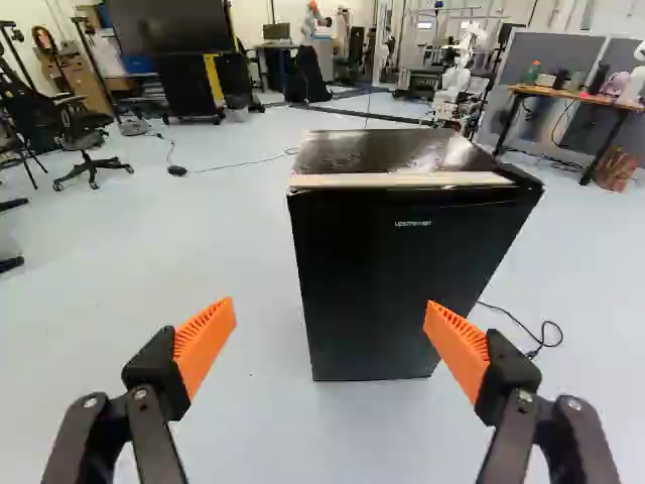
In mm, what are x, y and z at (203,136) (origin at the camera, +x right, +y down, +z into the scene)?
(-1863, -1666, 3401)

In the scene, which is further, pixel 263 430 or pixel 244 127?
pixel 244 127

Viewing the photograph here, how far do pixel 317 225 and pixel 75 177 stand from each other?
3.310 m

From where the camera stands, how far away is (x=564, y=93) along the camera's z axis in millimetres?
2146

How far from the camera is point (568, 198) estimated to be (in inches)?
83.62

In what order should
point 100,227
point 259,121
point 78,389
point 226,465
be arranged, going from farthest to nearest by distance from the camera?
point 259,121
point 100,227
point 78,389
point 226,465

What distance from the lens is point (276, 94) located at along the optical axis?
593.8cm

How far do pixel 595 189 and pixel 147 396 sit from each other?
346.4 centimetres

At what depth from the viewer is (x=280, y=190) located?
2.130 m

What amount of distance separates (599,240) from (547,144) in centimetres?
176.2

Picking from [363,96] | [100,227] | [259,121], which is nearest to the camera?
[100,227]

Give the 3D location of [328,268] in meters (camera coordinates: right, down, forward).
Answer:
(-0.012, 0.035, 0.543)

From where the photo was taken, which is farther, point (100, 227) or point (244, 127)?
point (244, 127)

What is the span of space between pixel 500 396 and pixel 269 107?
594.9 cm

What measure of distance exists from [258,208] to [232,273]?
0.716 m

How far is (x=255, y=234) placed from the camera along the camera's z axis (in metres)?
1.631

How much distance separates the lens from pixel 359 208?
44.6 cm

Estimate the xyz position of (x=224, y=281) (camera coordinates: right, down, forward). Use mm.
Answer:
(-591, 155, 1298)

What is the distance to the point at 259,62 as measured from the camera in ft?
19.378

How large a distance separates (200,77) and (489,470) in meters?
4.634

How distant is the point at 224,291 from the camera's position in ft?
4.097

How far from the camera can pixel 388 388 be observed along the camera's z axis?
2.971ft

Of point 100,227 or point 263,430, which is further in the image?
point 100,227
